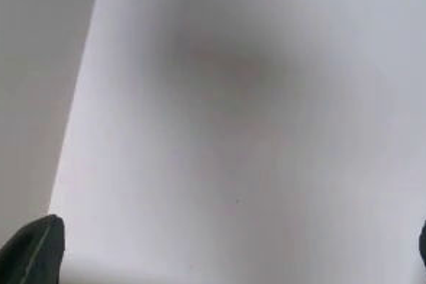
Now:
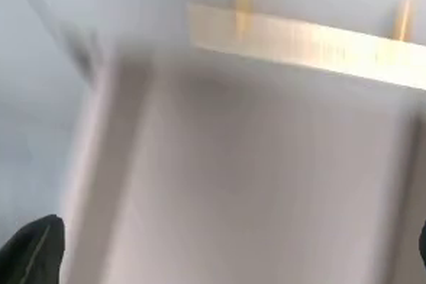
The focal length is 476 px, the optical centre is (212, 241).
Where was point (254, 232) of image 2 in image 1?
[274, 154]
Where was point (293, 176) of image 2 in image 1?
[334, 70]
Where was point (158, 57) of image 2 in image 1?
out of view
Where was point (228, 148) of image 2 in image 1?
[238, 27]
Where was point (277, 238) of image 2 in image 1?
[307, 163]
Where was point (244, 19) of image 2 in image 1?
out of view
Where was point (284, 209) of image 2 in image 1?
[319, 120]
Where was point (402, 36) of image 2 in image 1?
out of view
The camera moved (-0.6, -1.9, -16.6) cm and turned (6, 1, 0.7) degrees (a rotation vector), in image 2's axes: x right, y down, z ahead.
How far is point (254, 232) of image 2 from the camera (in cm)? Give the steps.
Match in image 1: (274, 154)
Lens distortion: small
Corrected for the turn = (274, 154) rotated by (-6, -1, -0.7) degrees = (264, 204)
Parallax in y = 204 − 232 = -28 px
Pixels from centre = 204 − 241 = -37 px
Depth = (focal length × move down − pixels from centre × move ahead) ÷ parallax = (476 × (-1.9) − (-37) × (-16.6)) ÷ (-28) = (-904.4 − 614.2) ÷ (-28) = -1518.6 ÷ (-28) = 54.2 cm
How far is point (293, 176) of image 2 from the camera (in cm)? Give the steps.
Match in image 1: (334, 70)
Lens distortion: small
Corrected for the turn = (334, 70) rotated by (-6, -1, -0.7) degrees = (320, 124)
Parallax in y = 124 − 176 = -52 px
Pixels from centre = 124 − 241 = -117 px
Depth = (focal length × move down − pixels from centre × move ahead) ÷ parallax = (476 × (-1.9) − (-117) × (-16.6)) ÷ (-52) = (-904.4 − 1942.2) ÷ (-52) = -2846.6 ÷ (-52) = 54.7 cm
